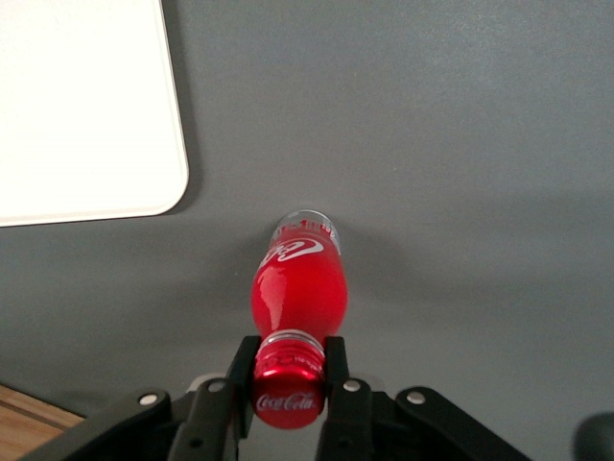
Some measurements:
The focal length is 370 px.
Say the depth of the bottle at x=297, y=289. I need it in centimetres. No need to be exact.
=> About 17 centimetres.
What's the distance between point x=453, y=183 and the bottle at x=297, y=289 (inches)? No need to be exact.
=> About 7 inches apart.
